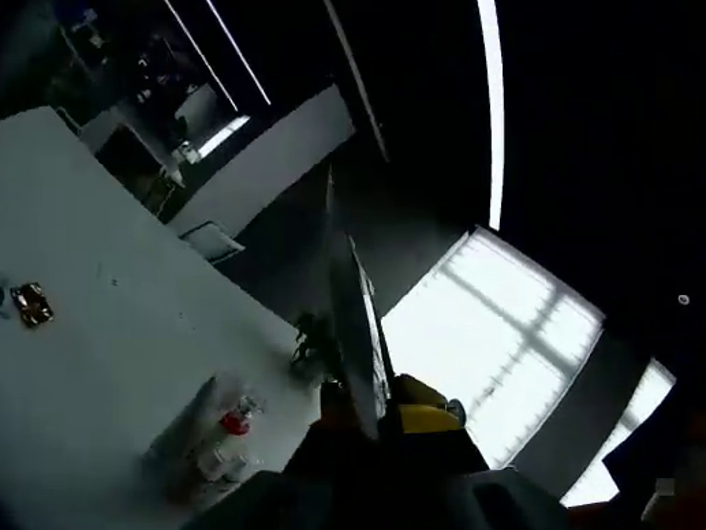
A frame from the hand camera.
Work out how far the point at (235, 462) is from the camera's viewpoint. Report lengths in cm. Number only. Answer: 23.4
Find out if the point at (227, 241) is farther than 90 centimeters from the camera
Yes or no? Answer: Yes
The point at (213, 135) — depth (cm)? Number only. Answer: 516.4
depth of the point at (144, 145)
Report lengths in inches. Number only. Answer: 67.7
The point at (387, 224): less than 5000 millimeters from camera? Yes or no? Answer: Yes
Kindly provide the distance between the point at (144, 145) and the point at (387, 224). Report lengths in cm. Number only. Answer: 262.8
